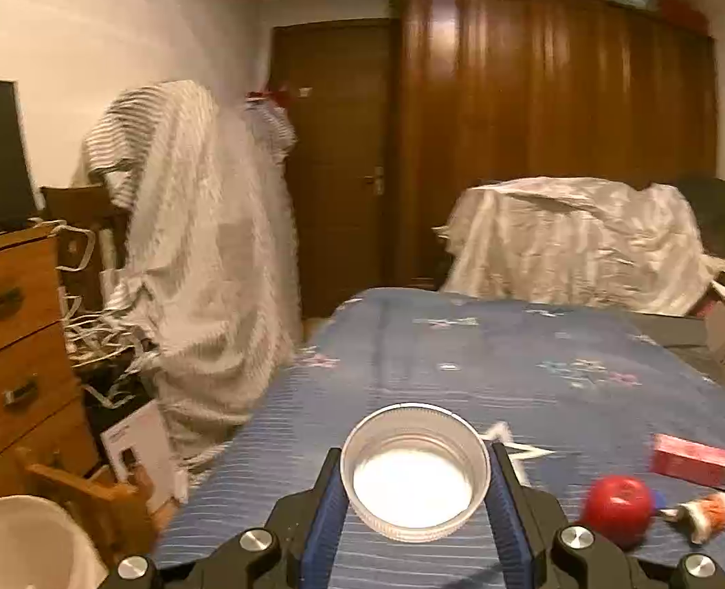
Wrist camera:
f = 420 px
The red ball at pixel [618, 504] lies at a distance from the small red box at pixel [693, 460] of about twenty centimetres.
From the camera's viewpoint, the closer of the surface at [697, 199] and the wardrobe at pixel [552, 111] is the surface at [697, 199].
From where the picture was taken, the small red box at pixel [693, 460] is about thirty-eight centimetres away.
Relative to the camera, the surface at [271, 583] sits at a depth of six centimetres.
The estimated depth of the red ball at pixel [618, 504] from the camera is thirty centimetres.
